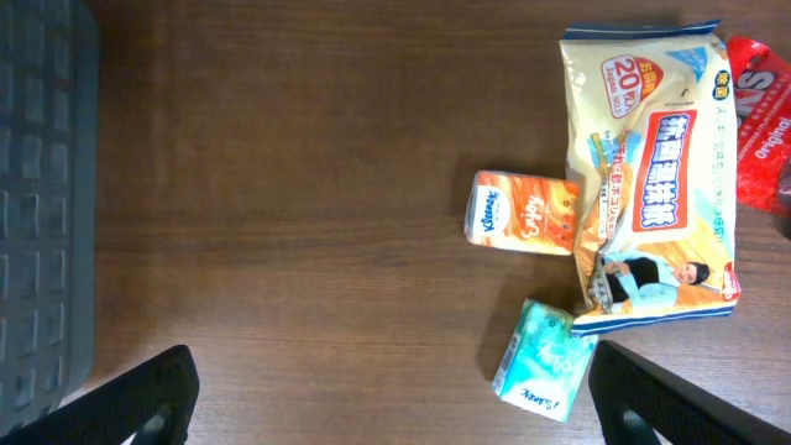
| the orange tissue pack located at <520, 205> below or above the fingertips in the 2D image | above |
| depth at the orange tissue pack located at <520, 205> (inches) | 11 |
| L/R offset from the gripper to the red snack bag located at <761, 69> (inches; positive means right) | 10 |
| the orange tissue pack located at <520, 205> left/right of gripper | right |
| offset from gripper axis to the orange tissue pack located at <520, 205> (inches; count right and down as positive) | (4, 2) |
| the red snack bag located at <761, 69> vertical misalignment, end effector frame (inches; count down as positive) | -2 |
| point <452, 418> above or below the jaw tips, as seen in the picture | below |
